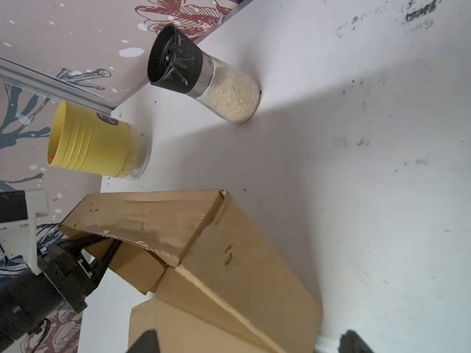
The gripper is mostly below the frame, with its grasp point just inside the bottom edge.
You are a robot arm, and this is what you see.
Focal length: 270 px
**Question:** How much further along its pointing direction must the tool tip go to reach the level of the paper box at (241, 286)? Write numbers in words.
**Answer:** Seven centimetres.

